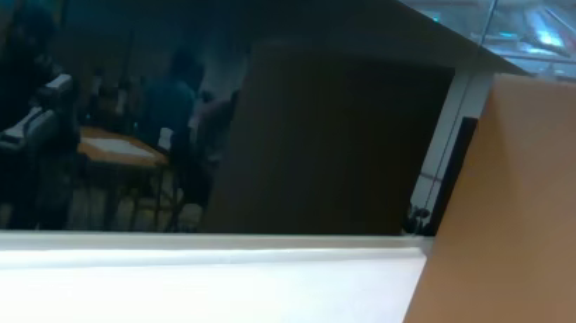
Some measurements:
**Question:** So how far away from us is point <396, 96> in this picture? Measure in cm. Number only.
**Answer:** 91.4

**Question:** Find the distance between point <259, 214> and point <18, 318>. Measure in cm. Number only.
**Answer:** 39.0

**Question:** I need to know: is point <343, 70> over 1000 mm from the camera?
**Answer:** no

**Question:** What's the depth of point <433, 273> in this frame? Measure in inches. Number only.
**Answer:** 39.7

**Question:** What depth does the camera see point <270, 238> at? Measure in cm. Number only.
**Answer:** 77.8

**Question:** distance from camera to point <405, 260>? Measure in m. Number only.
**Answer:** 0.985

